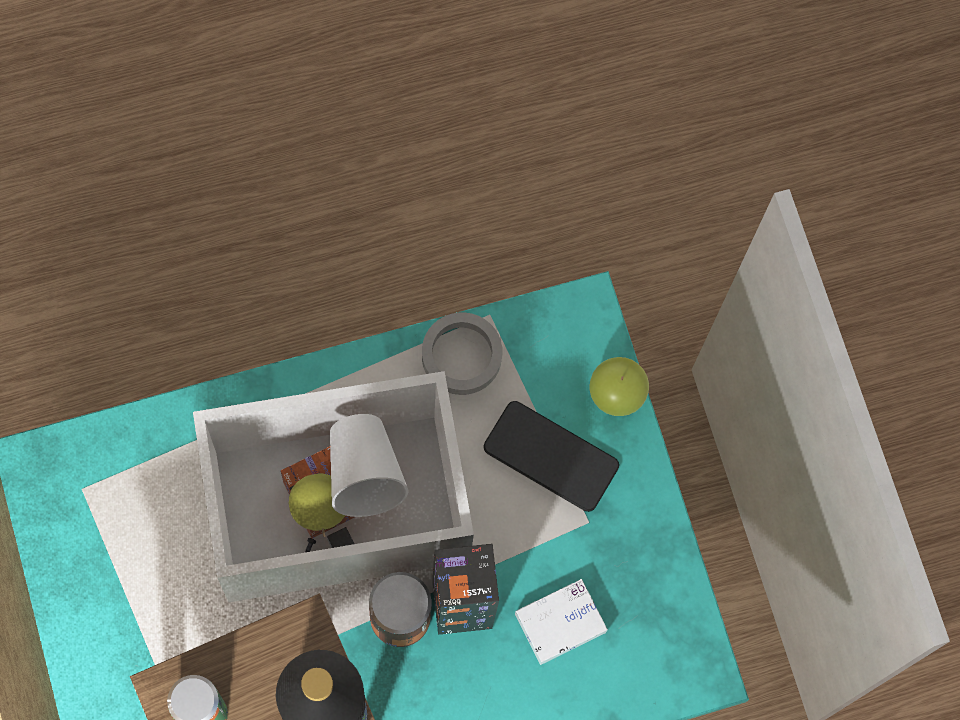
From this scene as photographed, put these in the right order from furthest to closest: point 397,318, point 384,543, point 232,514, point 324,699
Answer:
point 397,318, point 232,514, point 384,543, point 324,699

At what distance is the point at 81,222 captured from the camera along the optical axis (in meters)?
3.573

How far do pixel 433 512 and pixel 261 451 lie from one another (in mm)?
228

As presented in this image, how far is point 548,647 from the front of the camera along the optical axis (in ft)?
8.722

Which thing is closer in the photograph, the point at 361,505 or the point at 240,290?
the point at 361,505

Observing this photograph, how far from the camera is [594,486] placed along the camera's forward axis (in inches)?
107.61

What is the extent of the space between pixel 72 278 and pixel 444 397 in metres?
1.151

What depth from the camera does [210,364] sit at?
11.531 feet

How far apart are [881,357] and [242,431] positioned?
51.35 inches

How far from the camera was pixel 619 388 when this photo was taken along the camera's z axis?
2.709m

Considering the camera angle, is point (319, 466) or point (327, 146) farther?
point (327, 146)

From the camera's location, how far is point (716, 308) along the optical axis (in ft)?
11.709

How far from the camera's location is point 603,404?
2.723 metres

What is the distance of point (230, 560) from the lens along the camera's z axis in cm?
265.1

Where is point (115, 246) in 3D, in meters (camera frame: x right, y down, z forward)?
(-0.592, -0.184, 3.563)

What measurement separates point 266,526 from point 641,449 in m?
0.479

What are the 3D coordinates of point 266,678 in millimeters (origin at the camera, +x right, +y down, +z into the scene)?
(-235, 351, 2416)
